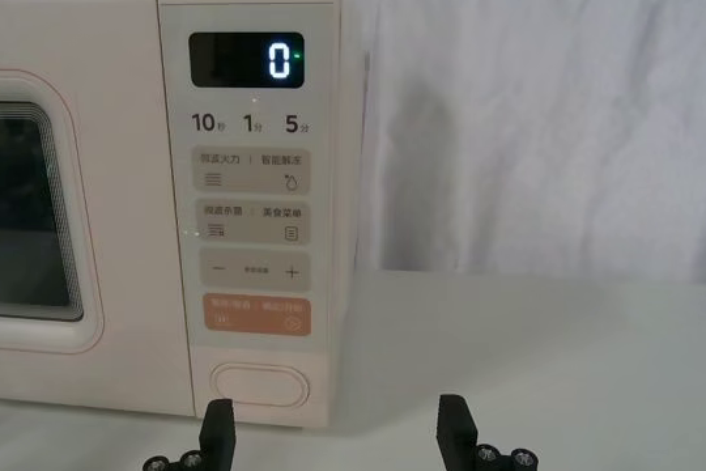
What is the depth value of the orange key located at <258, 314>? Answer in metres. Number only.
0.279

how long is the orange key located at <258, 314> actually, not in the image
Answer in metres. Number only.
0.058

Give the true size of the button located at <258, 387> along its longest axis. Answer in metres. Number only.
0.057

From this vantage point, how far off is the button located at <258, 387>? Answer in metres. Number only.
0.297

